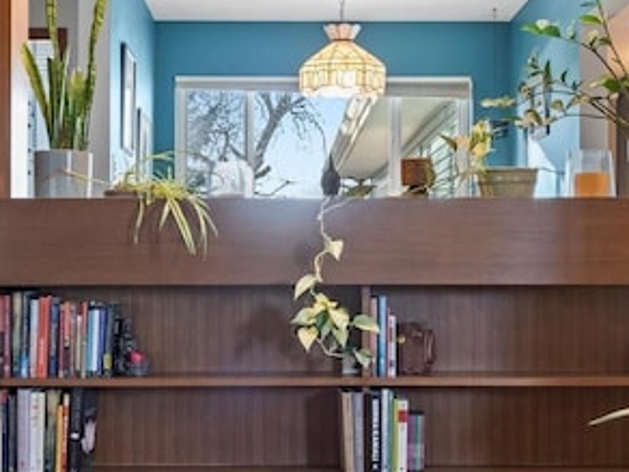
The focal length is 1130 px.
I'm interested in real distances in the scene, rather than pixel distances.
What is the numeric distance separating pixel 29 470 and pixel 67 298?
20.0 inches

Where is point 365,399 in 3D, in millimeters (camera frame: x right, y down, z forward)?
(136, 444, 3064)

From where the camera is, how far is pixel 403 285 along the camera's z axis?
315 centimetres

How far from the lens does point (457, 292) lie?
10.8ft

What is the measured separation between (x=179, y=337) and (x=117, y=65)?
2.59m

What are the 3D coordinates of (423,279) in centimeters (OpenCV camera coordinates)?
(29, 12, 307)

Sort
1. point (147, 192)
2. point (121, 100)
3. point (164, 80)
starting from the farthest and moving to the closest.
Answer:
point (164, 80) > point (121, 100) > point (147, 192)

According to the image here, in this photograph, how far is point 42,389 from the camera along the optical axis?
122 inches

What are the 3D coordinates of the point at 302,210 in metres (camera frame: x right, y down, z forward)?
(-0.03, -0.07, 3.07)

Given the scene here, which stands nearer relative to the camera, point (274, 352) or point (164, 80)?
point (274, 352)

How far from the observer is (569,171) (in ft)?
11.0

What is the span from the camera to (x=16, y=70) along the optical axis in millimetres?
3223

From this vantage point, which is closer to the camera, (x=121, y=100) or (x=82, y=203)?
(x=82, y=203)

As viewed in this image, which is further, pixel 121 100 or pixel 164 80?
pixel 164 80

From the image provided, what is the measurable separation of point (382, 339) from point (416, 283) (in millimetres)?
181

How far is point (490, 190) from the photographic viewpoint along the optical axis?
321 cm

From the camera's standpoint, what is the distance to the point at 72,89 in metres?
3.21

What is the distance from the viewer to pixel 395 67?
7424 mm

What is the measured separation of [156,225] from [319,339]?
1.78 ft

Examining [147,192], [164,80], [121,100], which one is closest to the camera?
[147,192]

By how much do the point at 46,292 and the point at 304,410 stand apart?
822 mm

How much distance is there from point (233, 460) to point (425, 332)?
0.67 meters

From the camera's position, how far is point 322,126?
7.85 metres
